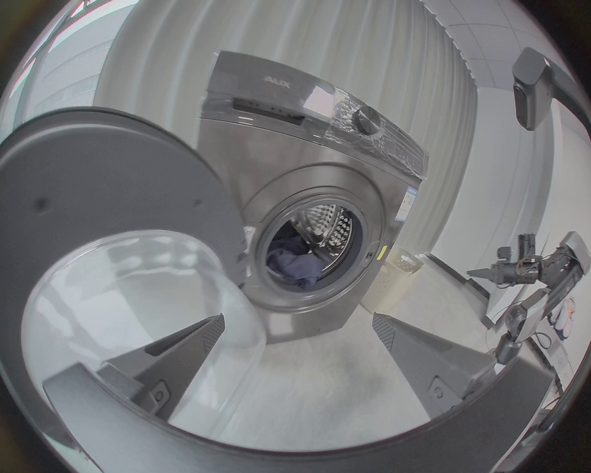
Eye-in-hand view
Q: What depth would a depth sensor at the camera report for point <178, 244>? Answer in millimetres.
A: 128 millimetres
Q: How far away from the viewer does point <246, 314> sit? Answer in millimetres.
A: 175 millimetres
Q: Say the depth of point <274, 131>. Answer in millimetres.
A: 229 millimetres
Q: Can you tell if point <231, 271> is closer to the camera than point <350, 169>? Answer yes or no.
A: yes
Q: What's the camera depth reading for point <167, 190>? Answer in millimetres.
A: 102 millimetres
Q: Quick check: how far is point <350, 169> from point <178, 244>? Answer in millimetres.
A: 322 millimetres
Q: Give me the direct distance from point <274, 131> to point <167, 190>. Answer in millimetres.
A: 195 millimetres
